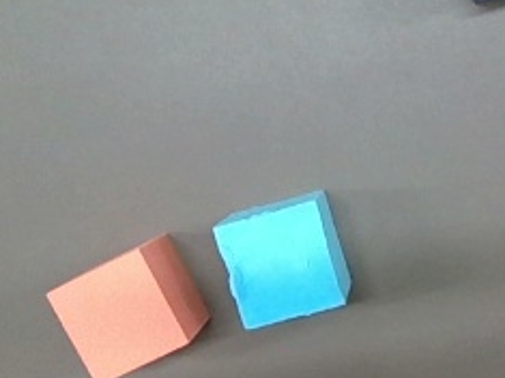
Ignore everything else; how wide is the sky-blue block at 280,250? 0.061 m
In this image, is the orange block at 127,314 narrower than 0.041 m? no
